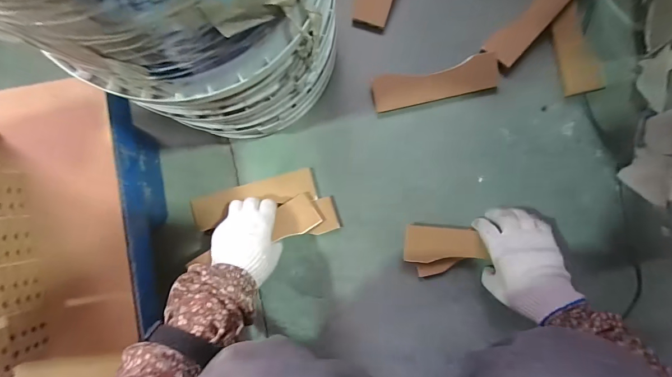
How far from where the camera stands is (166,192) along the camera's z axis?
1.843 ft

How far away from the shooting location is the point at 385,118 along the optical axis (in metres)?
0.546

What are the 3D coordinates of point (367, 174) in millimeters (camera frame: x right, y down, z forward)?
(51, -22, 554)

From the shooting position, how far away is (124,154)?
0.427 metres

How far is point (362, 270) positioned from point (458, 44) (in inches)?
15.21

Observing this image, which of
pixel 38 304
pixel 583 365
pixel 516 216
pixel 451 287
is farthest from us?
pixel 451 287

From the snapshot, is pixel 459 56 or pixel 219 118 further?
pixel 459 56

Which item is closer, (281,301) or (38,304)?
(38,304)

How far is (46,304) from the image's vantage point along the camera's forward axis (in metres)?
0.403

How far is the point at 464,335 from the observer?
1.724 ft

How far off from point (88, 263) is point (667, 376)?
62.2 centimetres

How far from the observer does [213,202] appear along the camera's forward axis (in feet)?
1.796

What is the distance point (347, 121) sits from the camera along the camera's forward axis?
54.4cm

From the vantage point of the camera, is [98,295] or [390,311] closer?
[98,295]

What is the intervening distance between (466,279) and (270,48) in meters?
0.437

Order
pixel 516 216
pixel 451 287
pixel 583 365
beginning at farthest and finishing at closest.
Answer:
pixel 451 287
pixel 516 216
pixel 583 365

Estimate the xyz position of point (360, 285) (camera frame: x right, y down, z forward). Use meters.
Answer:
(0.040, 0.155, 0.546)

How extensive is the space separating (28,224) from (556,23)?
76.7 centimetres

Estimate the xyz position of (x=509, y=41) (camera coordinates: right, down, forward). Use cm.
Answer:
(26.7, -22.5, 52.6)

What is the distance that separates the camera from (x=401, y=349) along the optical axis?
53.3cm

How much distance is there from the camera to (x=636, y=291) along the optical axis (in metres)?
0.485

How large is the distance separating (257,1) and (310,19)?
8.7 centimetres

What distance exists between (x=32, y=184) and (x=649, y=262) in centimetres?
80.8
